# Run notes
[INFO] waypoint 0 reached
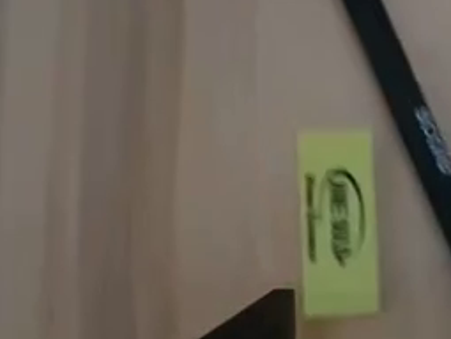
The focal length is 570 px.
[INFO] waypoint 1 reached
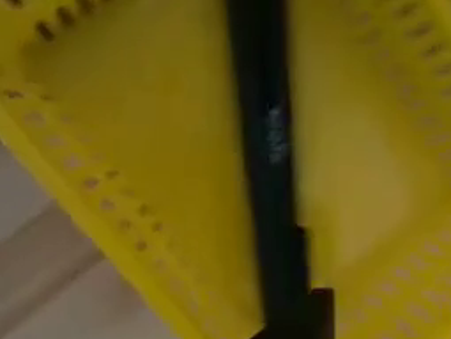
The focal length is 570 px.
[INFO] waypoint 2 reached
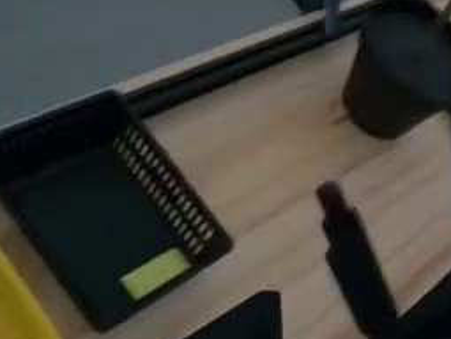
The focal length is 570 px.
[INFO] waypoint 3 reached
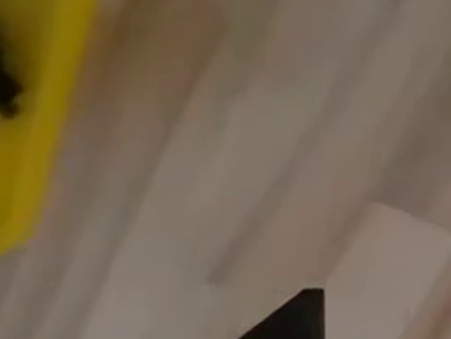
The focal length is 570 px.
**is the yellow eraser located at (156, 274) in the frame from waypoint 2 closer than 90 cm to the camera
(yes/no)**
yes

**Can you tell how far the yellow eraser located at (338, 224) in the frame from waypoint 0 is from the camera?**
~15.2 cm

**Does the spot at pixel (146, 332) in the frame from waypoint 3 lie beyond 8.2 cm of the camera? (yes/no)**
yes

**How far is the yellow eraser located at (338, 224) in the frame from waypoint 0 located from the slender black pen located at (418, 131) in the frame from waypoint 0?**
~3.3 cm

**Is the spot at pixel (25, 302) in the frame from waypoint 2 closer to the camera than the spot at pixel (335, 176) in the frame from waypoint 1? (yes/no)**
no

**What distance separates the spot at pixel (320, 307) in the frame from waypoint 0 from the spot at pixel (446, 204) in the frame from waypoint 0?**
~4.3 cm

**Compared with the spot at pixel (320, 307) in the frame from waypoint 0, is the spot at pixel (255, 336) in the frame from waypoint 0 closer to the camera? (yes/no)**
yes

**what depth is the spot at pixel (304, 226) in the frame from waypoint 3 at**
~19.4 cm

